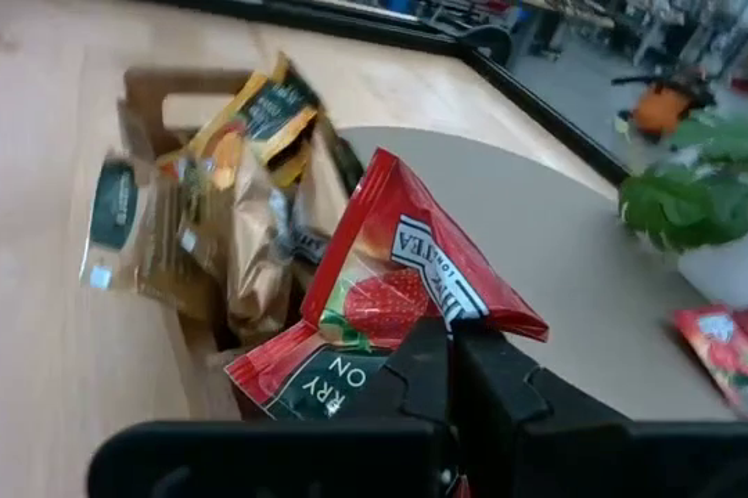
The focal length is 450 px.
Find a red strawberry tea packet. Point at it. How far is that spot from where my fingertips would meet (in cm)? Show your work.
Where the fingertips would meet: pixel (446, 327), depth ≈ 10.9 cm
Red strawberry tea packet: pixel (405, 270), depth ≈ 10.4 cm
Forward = object depth − fingertip depth = 10.4 − 10.9 = -0.5 cm
Right of the fingertips ≈ -1.0 cm
Down from the fingertips ≈ -1.4 cm
Total distance = √(forward² + right² + down²) = √((-0.5)² + (-1.0)² + (-1.4)²) = 1.8 cm
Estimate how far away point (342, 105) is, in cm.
39.8
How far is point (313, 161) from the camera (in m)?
0.151
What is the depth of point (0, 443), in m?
0.136
